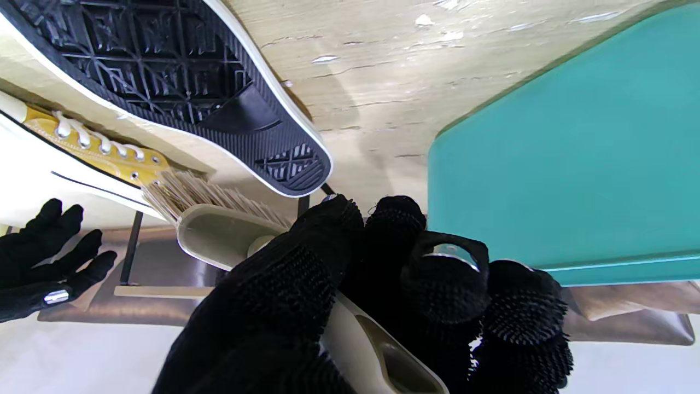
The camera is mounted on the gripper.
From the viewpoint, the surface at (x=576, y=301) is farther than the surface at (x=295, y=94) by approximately 0.196 metres.
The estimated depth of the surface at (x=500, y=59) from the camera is 0.214 metres.
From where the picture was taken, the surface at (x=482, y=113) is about 0.259 metres away.
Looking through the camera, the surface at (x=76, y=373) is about 0.600 metres away.
